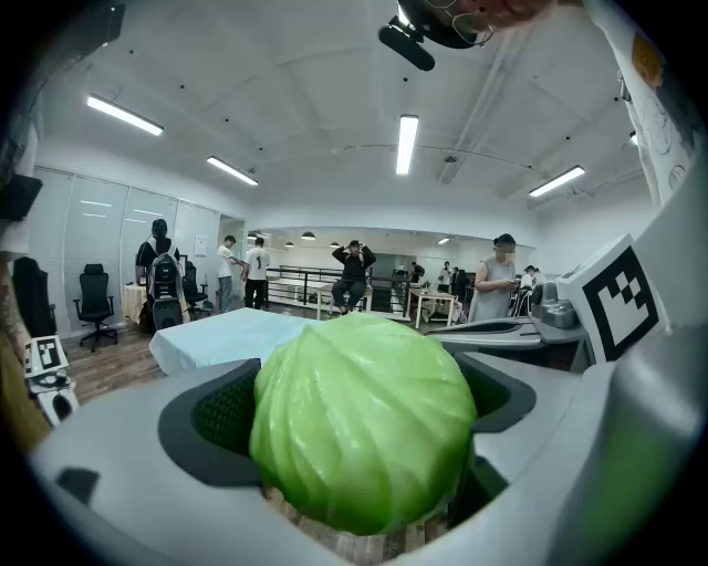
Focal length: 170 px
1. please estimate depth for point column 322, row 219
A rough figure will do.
12 feet from the camera.
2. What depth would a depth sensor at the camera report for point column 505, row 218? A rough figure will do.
I'd estimate 10 feet.
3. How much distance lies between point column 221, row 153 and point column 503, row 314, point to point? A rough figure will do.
approx 17 feet
